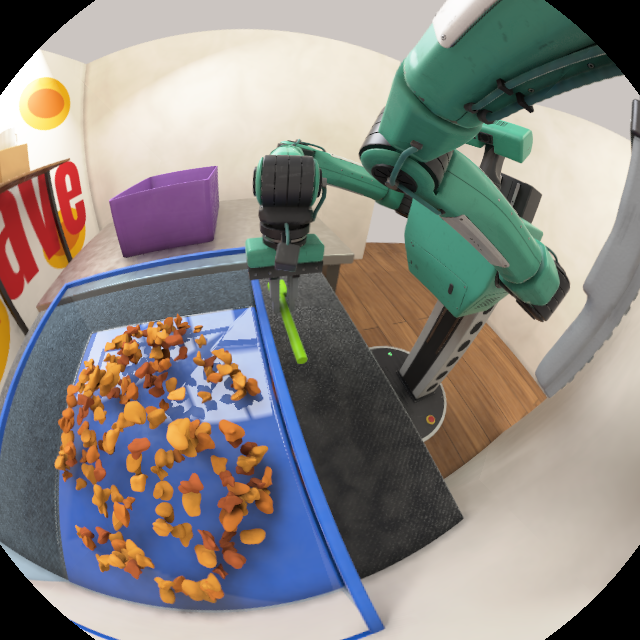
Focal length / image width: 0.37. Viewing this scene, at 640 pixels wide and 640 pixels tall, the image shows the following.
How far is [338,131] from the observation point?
1561 mm

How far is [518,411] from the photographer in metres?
1.251

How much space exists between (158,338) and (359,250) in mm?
2414

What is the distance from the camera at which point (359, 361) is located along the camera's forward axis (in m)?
0.530

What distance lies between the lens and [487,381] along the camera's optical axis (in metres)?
1.459

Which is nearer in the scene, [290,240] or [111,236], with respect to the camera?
[290,240]

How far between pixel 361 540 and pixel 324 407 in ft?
0.858

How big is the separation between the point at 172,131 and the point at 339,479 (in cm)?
219.7

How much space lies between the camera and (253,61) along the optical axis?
93.2 centimetres

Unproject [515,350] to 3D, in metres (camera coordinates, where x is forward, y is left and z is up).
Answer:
(1.697, -1.870, -0.292)

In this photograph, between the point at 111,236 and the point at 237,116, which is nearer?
the point at 111,236

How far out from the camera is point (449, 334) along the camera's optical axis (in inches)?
30.55

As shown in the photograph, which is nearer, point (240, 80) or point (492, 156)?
point (492, 156)

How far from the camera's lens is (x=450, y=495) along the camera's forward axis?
303mm

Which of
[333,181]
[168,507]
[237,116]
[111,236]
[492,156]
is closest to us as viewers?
[168,507]

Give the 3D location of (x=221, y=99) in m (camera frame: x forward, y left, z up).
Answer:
(1.095, 0.735, 1.646)

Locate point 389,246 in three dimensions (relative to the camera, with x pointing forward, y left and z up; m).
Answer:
(3.026, -0.952, 1.007)

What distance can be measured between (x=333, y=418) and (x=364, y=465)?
108 mm

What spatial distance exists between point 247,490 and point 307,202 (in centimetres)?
38.6

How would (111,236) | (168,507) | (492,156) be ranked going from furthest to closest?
(111,236) → (492,156) → (168,507)

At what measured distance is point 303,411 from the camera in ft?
1.390

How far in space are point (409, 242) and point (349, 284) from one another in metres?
1.551

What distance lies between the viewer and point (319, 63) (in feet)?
3.495
